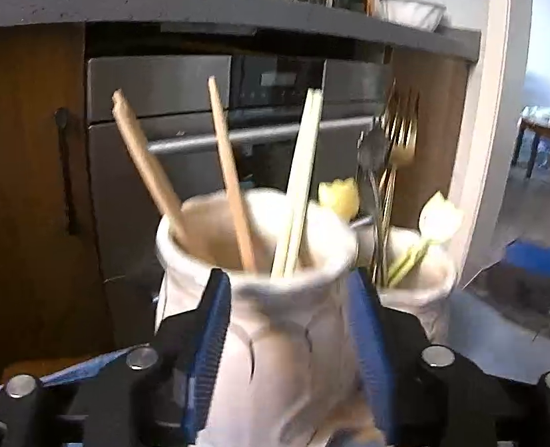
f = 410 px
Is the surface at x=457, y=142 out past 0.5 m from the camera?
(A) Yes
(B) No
(A)
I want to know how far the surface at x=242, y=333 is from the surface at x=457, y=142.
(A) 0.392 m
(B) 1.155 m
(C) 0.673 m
(B)
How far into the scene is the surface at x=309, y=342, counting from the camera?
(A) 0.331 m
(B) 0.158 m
(B)
